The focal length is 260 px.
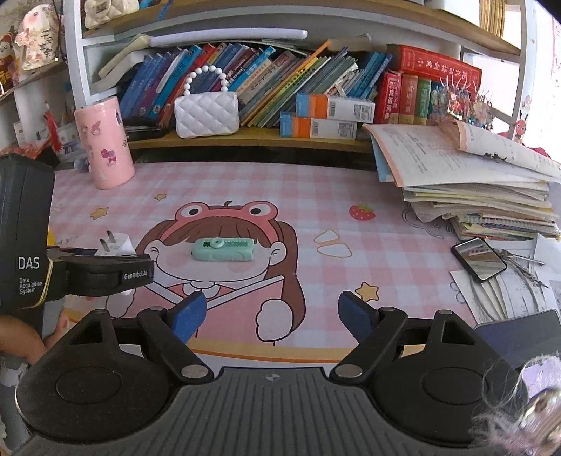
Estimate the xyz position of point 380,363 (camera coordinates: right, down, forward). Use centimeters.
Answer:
(2.9, 3.5, 6.0)

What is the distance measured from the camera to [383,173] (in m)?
0.284

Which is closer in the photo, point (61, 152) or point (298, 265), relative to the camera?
point (298, 265)

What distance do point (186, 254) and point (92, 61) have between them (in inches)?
21.55

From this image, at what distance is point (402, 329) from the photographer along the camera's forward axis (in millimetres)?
75

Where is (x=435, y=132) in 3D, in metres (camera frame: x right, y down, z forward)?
(0.256, -0.157, 0.330)

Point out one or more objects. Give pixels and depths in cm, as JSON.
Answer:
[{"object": "clip", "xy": [223, 249], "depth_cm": 27.3}, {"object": "charger", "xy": [114, 246], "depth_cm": 22.2}]

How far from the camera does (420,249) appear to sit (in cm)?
28.8

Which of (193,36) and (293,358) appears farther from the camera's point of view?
(193,36)

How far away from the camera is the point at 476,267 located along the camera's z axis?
249mm

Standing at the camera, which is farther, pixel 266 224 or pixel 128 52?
pixel 128 52

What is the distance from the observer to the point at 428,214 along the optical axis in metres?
0.310

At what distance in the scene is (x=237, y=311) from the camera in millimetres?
231

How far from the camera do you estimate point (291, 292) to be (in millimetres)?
248

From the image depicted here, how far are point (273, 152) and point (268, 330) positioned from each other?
0.359 m

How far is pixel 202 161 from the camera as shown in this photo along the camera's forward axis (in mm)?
480

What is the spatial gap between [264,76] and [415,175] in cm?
35.4

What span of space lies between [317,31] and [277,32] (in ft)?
0.425
